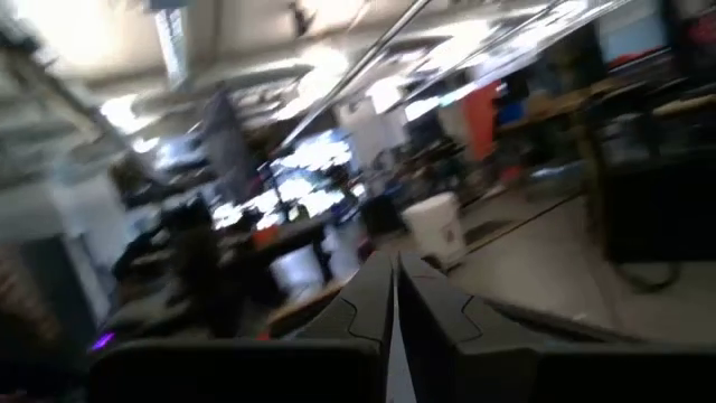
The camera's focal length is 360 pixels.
The spot at (536, 297) — depth (m)? Digits only.

2.25

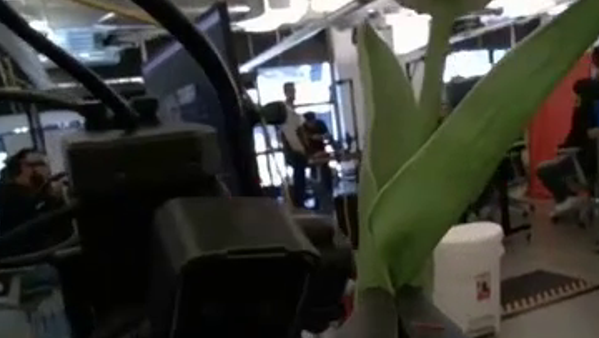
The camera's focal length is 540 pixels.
The spot at (466, 288) — depth (m)? Digits only.

2.84

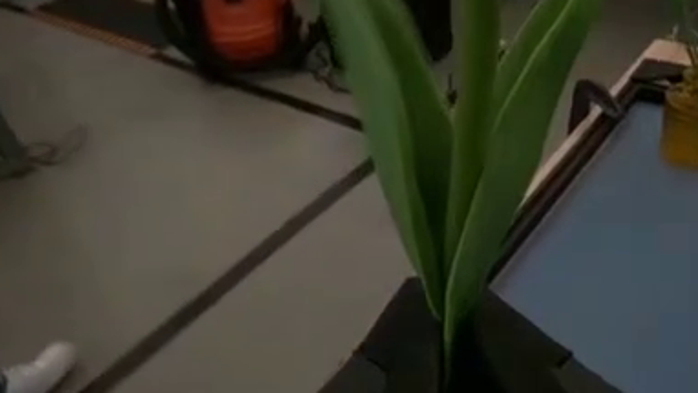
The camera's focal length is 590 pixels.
The spot at (289, 196) — depth (m)? Digits only.

2.13

